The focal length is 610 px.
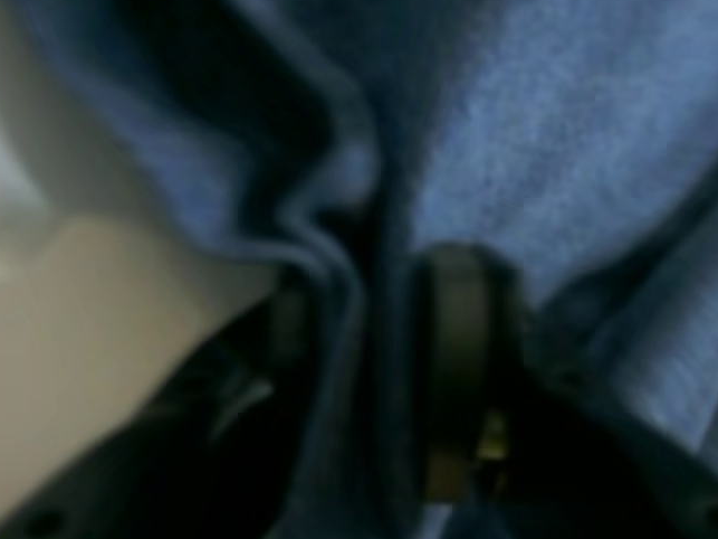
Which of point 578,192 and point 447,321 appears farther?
point 578,192

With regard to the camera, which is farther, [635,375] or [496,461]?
[635,375]

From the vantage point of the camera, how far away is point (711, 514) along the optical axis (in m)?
0.060

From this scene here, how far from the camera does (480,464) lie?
94 millimetres

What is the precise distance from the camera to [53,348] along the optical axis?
0.101 metres

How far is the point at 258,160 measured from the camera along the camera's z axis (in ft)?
0.344

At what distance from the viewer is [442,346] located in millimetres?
91

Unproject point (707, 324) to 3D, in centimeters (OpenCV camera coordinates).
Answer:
(8.4, 1.3, 14.2)

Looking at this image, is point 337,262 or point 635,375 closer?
point 337,262

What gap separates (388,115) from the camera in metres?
0.111

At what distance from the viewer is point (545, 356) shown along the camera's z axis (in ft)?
0.291

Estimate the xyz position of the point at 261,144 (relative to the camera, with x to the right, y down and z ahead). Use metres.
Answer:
(-0.016, -0.021, 0.105)

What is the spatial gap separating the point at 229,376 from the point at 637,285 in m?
0.108

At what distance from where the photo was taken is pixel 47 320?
0.101 m

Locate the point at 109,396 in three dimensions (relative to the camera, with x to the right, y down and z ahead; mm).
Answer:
(-43, 22, 106)

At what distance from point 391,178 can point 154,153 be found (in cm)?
3.9

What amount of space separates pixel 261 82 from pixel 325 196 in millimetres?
21

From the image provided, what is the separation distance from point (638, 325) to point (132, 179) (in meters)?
0.116

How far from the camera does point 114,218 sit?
0.334 feet

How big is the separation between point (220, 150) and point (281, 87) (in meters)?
0.014

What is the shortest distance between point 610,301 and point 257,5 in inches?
4.04
